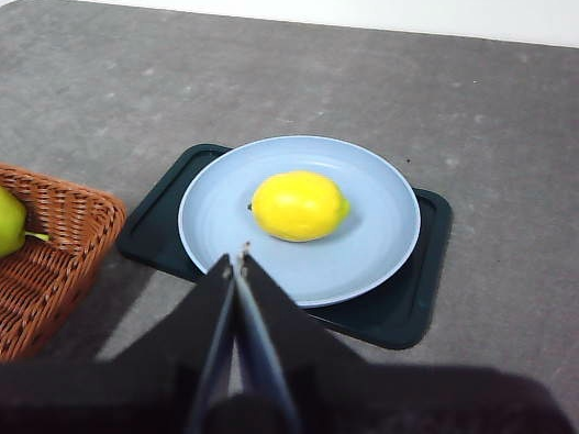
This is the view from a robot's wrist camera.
Let's figure out how wide the lemon @ (299, 207) is. Report lengths in mm. Return JSON.
Answer:
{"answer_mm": 80}
What distance separates the lemon @ (299, 207) from the camera (mm)? Return JSON.
Answer:
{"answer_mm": 385}
How far off is the black tray @ (403, 309) from whoever took this picture (mm)? Return JSON.
Answer:
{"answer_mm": 365}
Estimate the camera's range to the plate @ (377, 237). Report lengths in mm. Return JSON.
Answer:
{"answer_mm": 411}
